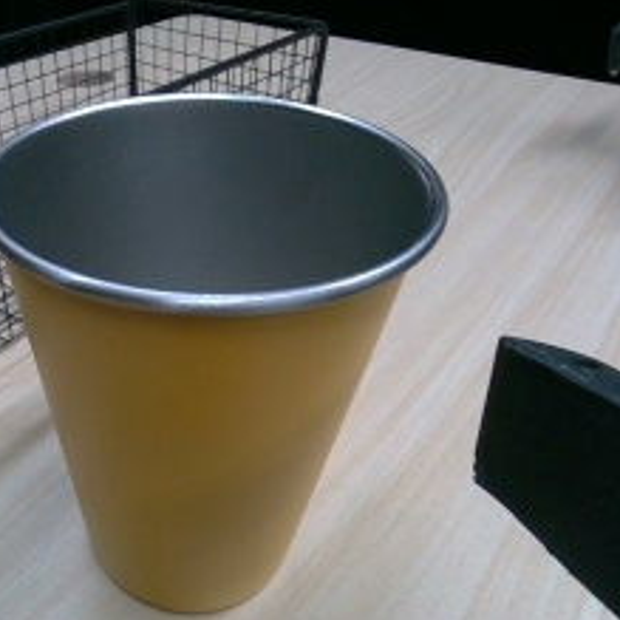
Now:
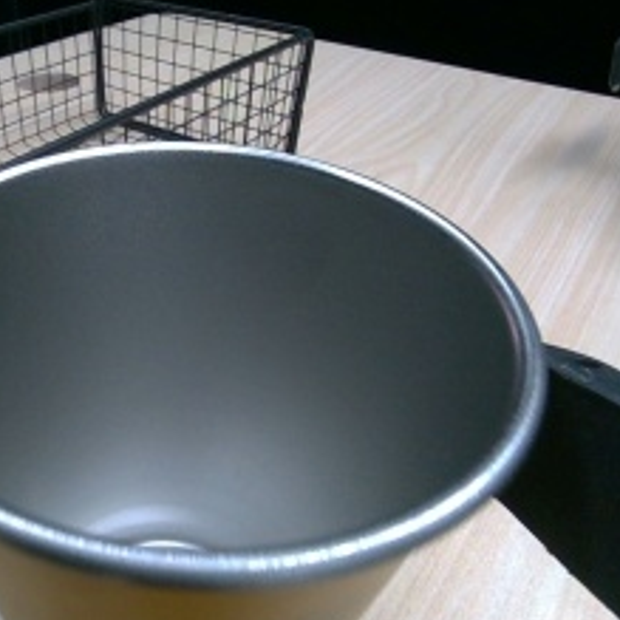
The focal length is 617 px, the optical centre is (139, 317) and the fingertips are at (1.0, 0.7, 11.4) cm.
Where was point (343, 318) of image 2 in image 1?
[328, 224]
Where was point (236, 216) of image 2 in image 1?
[244, 148]
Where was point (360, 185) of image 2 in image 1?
[341, 121]
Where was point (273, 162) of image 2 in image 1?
[276, 107]
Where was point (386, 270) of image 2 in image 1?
[358, 181]
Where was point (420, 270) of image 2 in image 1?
[381, 177]
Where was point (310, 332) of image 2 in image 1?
[302, 240]
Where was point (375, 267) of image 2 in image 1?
[350, 180]
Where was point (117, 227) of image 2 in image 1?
[150, 159]
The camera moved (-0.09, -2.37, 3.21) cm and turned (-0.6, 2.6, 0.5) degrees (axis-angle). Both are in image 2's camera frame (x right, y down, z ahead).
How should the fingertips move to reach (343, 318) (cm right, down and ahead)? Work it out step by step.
Same point in image 1: (328, 224)
Lens distortion: small
Corrected for the turn = (328, 224) rotated by (0.6, -2.6, -0.5) degrees = (297, 217)
Shift in y = 217 - 318 = -101 px
Pixels from centre = 217 - 317 = -100 px
Depth = (focal length * move down - pixels from centre * move ahead) / shift = (617 * (-2.37) - (-100) * 3.21) / (-101) = (-1462.29 - (-321)) / (-101) = -1141.29 / (-101) = 11.3 cm
Right of the camera = (x - centre x) * depth / focal length = (343 - 139) * 11.3 / 617 = 3.7 cm
Down from the camera = (y - centre y) * depth / focal length = (318 - 317) * 11.3 / 617 = 0.0 cm
From the fingertips = (right, down, depth) - fingertips = (3.7, 0.0, 11.3) - (1.0, 0.7, 11.4) = (2.7, -0.7, -0.1) cm
Would the fingertips close on that exact spot? maybe
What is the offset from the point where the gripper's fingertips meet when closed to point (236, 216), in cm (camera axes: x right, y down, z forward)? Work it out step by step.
Same point in image 1: (244, 148)
Lens distortion: small
Corrected for the turn = (244, 148) rotated by (0.6, -2.6, -0.5) degrees = (214, 141)
Shift in y = 141 - 216 = -75 px
Pixels from centre = 141 - 317 = -176 px
Depth = (focal length * move down - pixels from centre * move ahead) / shift = (617 * (-2.37) - (-176) * 3.21) / (-75) = (-1462.29 - (-564.96)) / (-75) = -897.33 / (-75) = 12.0 cm
Right of the camera = (x - centre x) * depth / focal length = (236 - 139) * 12.0 / 617 = 1.9 cm
Down from the camera = (y - centre y) * depth / focal length = (216 - 317) * 12.0 / 617 = -2.0 cm
From the fingertips = (right, down, depth) - fingertips = (1.9, -2.0, 12.0) - (1.0, 0.7, 11.4) = (0.9, -2.7, 0.6) cm
Would the fingertips close on that exact spot? no
